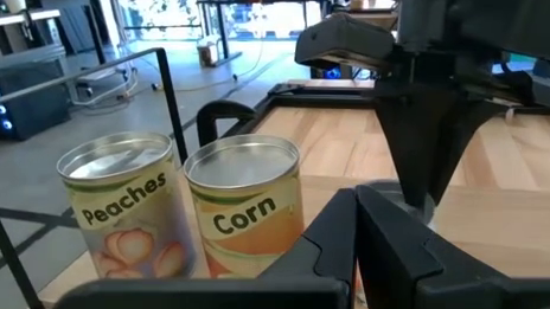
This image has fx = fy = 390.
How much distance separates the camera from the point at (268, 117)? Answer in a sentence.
The point at (268, 117) appears at a camera distance of 0.68 m.
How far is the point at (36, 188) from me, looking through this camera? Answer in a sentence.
The depth of the point at (36, 188) is 2.35 m.
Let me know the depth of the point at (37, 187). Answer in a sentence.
Relative to the camera, the point at (37, 187) sits at a depth of 2.36 m.
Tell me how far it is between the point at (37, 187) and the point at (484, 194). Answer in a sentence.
The point at (37, 187) and the point at (484, 194) are 2.55 m apart.
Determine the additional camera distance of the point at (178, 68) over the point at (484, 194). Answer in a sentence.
Along the viewing axis, the point at (178, 68) lies beyond the point at (484, 194) by 3.66 m.
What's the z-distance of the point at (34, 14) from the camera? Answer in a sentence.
Seen from the camera, the point at (34, 14) lies at a depth of 3.23 m.
